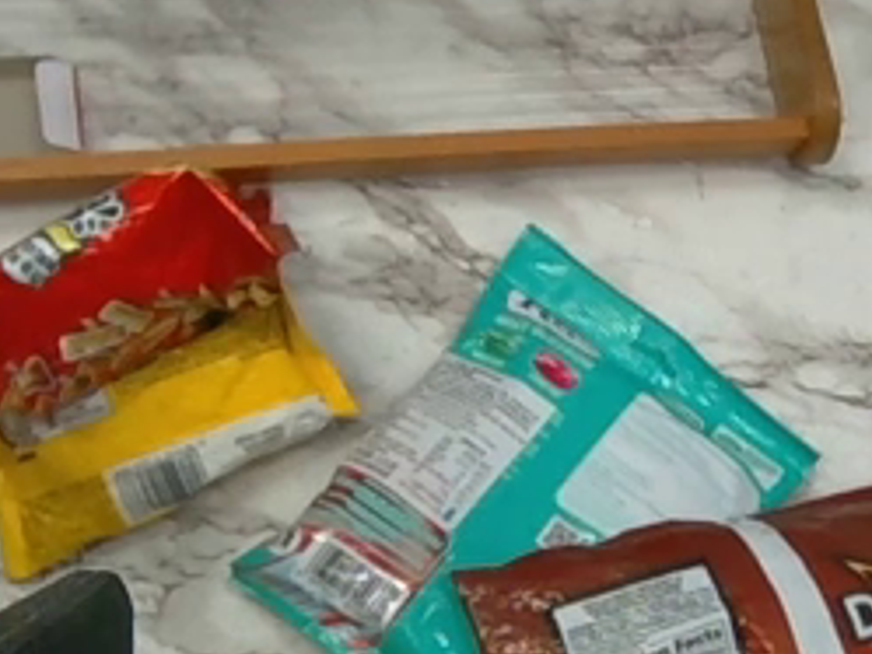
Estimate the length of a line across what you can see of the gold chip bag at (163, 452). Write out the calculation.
Actual size ≈ 4.5 cm
Edge pixels: (126, 377), (186, 499)
Apparent size = √((186 - 126)² + (499 - 377)²) = 136 px
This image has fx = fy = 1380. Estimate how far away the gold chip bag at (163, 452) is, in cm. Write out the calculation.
Depth = focal length × actual size / apparent size = 1380 × 4.5 / 136 = 45.7 cm
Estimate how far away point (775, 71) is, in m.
0.573
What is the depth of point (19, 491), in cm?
45.3
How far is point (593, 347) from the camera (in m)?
0.493
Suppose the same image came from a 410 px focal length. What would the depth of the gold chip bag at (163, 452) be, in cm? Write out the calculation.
Depth = focal length × actual size / apparent size = 410 × 4.5 / 136 = 13.6 cm
